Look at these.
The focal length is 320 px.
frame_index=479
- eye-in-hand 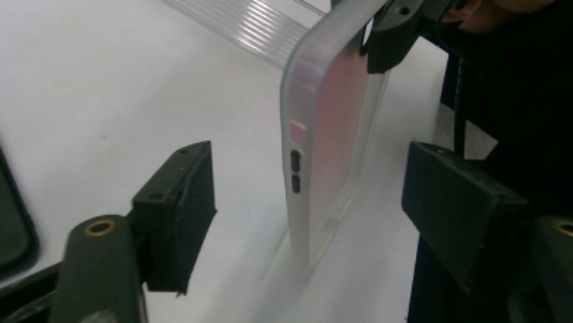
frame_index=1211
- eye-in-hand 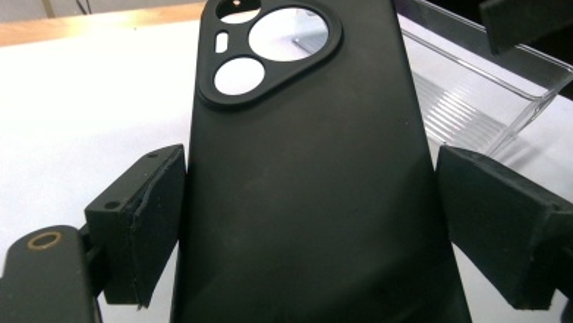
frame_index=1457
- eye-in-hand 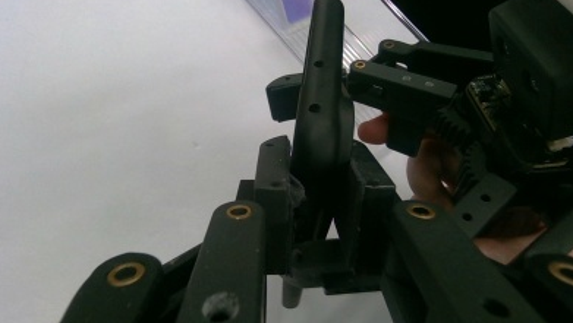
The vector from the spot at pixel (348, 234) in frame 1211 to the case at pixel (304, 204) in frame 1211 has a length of 0.5 inches.
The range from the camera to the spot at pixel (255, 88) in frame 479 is 11.7 inches.
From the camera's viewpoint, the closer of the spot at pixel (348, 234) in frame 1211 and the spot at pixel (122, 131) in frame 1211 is the spot at pixel (348, 234) in frame 1211.
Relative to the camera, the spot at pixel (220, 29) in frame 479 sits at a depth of 12.7 inches.
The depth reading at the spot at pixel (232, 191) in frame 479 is 9.1 inches.
